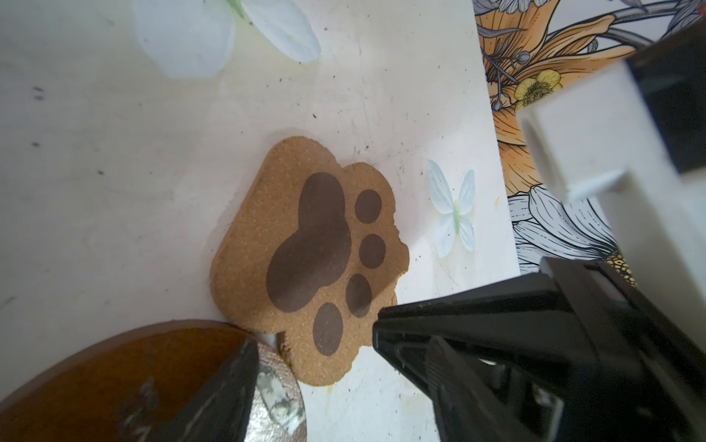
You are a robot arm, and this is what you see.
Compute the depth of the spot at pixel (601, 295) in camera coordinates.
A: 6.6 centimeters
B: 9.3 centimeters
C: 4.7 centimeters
B
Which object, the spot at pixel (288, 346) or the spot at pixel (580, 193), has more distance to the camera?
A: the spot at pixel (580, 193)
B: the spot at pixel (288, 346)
B
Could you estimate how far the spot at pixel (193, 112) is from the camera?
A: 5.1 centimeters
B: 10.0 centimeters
B
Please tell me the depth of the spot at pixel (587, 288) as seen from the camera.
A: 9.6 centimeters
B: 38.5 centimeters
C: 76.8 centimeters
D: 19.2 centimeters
A
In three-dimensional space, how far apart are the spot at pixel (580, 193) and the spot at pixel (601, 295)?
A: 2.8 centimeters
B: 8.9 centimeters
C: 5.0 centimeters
C
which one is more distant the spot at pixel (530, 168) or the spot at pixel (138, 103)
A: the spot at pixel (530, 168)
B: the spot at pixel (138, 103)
A
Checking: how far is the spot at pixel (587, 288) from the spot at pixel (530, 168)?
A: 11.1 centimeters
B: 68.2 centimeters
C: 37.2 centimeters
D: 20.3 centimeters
C
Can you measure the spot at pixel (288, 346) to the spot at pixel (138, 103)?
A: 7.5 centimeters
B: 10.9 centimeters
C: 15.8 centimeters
B
